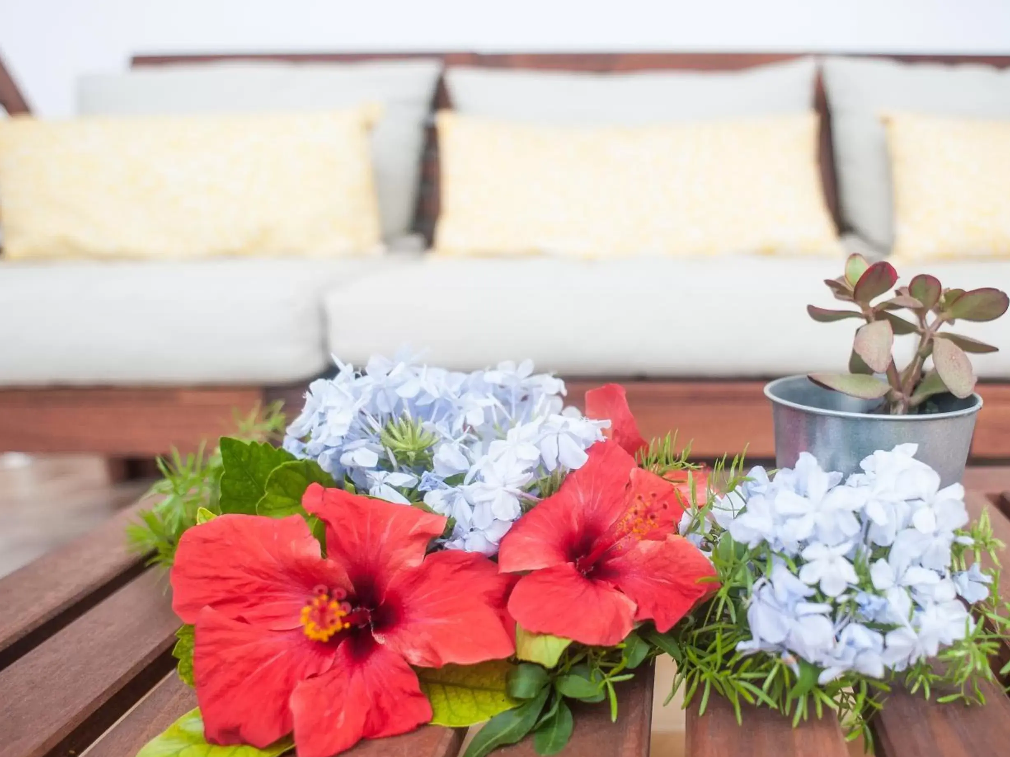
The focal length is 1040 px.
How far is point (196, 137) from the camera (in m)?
1.257
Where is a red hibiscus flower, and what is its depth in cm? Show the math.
Pixel: (330, 621)
Opposite edges: (196, 638), (503, 596)
Size in pixels = √((503 - 196)² + (638 - 596)²) = 310 px
Real size ≈ 11.8 cm
Distance = focal length × real size / size in pixels = 1040 × 11.8 / 310 = 39.6 cm
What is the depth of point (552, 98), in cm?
138.1
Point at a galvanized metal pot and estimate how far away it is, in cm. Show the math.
Pixel: (864, 430)
Opposite edges: (775, 420), (971, 439)
Size in pixels = √((971 - 775)² + (439 - 420)²) = 197 px
Real size ≈ 8.7 cm
Distance = focal length × real size / size in pixels = 1040 × 8.7 / 197 = 45.9 cm
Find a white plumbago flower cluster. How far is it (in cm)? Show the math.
Pixel: (444, 438)
Opposite edges: (293, 423), (585, 453)
Size in pixels = √((585 - 293)² + (453 - 423)²) = 294 px
Real size ≈ 12.9 cm
Distance = focal length × real size / size in pixels = 1040 × 12.9 / 294 = 45.6 cm
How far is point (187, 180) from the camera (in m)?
1.241
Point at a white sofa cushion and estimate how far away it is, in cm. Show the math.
Pixel: (294, 97)
Opposite edges: (81, 77), (423, 129)
Size in pixels = √((423 - 81)² + (129 - 77)²) = 346 px
Real size ≈ 47.2 cm
Distance = focal length × real size / size in pixels = 1040 × 47.2 / 346 = 141.9 cm
